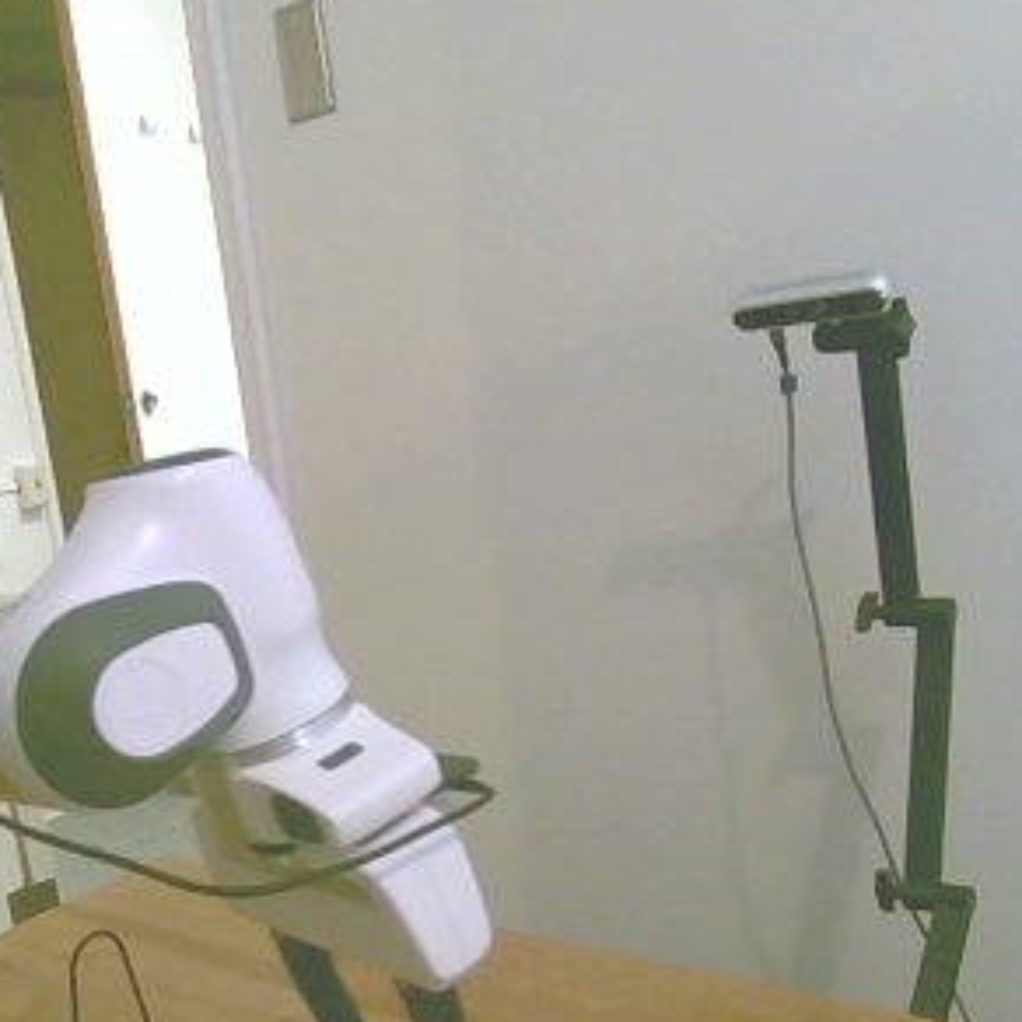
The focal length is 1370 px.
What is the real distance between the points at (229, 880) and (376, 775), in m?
0.17
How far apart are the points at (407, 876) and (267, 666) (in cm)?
11.1
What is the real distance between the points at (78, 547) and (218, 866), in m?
0.23
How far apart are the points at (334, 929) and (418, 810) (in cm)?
9.0
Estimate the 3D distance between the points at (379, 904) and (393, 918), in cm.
1.0
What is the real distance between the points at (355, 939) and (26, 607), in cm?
22.3
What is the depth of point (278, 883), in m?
0.69
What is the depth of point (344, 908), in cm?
64.7
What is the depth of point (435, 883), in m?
0.60
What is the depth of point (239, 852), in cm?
72.0
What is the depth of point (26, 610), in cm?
55.7
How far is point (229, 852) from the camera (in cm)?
73.0
